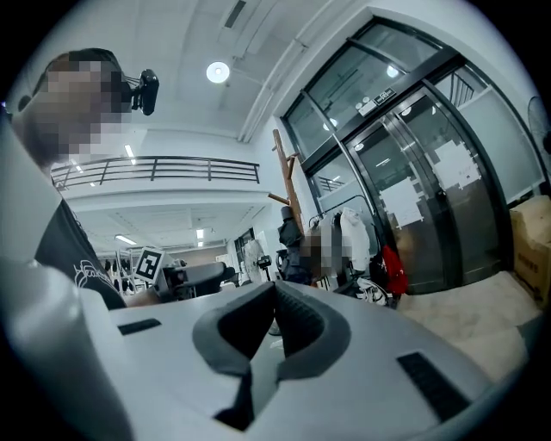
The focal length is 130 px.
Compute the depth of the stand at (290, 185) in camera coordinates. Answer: The estimated depth of the stand at (290, 185) from the camera is 0.5m.
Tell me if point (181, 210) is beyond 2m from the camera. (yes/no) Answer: Yes.
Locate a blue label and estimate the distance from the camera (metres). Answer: No blue label in view, so I can't say.
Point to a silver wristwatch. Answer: I'd need a view that shows the silver wristwatch, and this one doesn't.
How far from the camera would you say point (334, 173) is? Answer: Looking through the camera, point (334, 173) is about 2.1m away.
